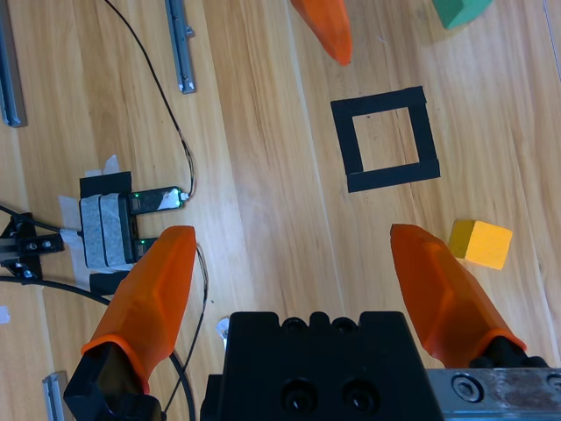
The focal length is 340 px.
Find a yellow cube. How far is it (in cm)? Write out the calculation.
Location: (479, 243)
Edges: (474, 263), (485, 222)
Apparent size = √((485 − 474)² + (263 − 222)²) = 42 px
Physical size ≈ 4.2 cm
Distance = focal length × physical size / apparent size = 340 × 4.2 / 42 = 34.0 cm
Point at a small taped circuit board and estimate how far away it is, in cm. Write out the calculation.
Location: (132, 206)
Edges: (130, 204), (188, 196)
Apparent size = √((188 − 130)² + (204 − 196)²) = 59 px
Physical size ≈ 6.3 cm
Distance = focal length × physical size / apparent size = 340 × 6.3 / 59 = 36.3 cm
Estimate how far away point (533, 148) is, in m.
0.373
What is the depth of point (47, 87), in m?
0.373
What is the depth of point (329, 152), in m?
0.372
